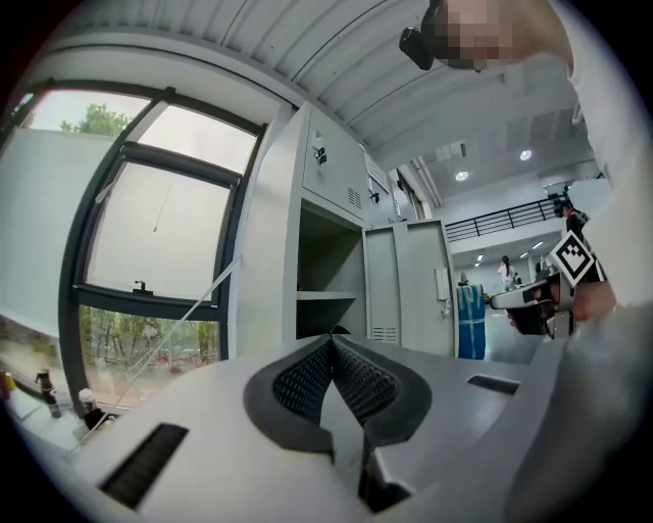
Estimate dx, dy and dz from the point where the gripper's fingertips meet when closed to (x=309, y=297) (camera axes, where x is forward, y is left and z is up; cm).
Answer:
(24.8, 5.1, -3.4)

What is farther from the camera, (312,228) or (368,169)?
(368,169)

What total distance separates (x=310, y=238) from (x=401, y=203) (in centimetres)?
67.8

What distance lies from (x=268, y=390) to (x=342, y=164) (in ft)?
1.93

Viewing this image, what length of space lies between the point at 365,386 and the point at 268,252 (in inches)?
13.35

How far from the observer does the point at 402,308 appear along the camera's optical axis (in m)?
0.40

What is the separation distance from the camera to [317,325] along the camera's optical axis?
23.98 inches

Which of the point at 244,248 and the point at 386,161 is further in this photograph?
the point at 386,161

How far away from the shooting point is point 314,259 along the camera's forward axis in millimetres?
665

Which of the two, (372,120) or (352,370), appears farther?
(372,120)

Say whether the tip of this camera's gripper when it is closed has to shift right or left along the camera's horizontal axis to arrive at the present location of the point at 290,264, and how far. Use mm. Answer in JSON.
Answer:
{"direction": "left", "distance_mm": 80}

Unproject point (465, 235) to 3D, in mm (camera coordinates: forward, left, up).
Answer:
(4561, -5118, 941)

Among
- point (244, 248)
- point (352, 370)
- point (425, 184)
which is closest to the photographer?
point (352, 370)

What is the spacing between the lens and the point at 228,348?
68.1 cm

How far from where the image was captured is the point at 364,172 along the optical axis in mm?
600

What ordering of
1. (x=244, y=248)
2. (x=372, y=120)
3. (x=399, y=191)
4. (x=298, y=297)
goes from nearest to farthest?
(x=298, y=297), (x=244, y=248), (x=399, y=191), (x=372, y=120)

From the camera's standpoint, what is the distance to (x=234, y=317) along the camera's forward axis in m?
0.67

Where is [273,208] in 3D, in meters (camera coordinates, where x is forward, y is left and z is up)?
(0.381, 0.141, 0.136)

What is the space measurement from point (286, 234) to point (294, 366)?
26.3 centimetres

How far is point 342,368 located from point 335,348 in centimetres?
1.3

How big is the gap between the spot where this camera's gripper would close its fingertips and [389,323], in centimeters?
37.0

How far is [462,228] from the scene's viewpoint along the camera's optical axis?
464.5 cm

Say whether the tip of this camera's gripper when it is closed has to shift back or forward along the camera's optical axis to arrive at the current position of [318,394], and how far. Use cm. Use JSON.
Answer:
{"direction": "back", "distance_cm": 3.3}

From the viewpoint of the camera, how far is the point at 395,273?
1.417 feet

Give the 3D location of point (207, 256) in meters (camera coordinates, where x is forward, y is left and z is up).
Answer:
(0.739, 0.675, 0.022)

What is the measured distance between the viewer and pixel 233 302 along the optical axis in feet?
2.28

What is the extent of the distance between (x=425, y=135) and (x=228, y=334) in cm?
246.5
